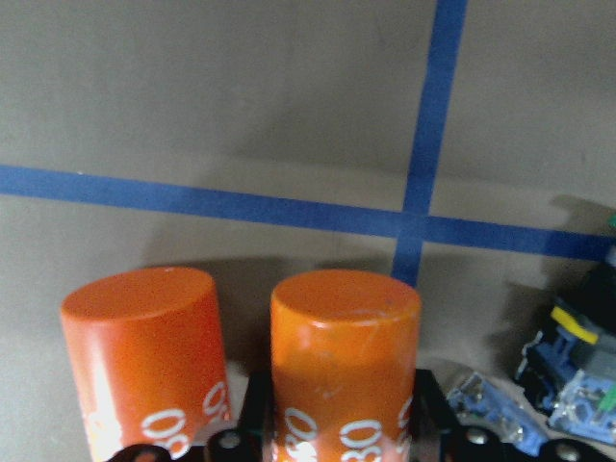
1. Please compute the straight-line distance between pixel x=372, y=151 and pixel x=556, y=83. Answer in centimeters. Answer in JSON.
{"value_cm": 7}
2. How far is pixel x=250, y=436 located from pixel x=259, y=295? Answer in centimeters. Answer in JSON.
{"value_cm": 6}
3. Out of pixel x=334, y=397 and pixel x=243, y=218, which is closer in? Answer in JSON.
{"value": "pixel x=334, y=397"}
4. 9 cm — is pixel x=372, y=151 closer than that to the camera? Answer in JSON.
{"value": false}
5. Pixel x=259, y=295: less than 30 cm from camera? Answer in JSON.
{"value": true}
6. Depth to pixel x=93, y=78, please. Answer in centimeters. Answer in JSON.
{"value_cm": 15}
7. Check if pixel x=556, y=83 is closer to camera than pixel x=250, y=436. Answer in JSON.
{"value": false}
